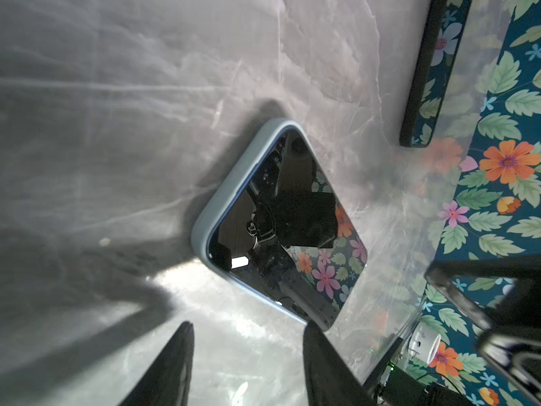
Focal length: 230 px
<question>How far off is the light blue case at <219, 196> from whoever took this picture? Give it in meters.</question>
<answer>about 0.096 meters</answer>
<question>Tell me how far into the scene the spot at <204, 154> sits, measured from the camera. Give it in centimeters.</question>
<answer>about 9.1 centimeters</answer>
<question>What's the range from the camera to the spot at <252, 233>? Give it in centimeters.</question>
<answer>about 10.3 centimeters</answer>
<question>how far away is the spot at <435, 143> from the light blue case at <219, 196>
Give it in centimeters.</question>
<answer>about 35.8 centimeters</answer>
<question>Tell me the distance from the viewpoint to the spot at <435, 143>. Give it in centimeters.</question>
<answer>about 34.0 centimeters</answer>
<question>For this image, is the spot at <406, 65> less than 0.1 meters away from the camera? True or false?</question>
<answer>false</answer>
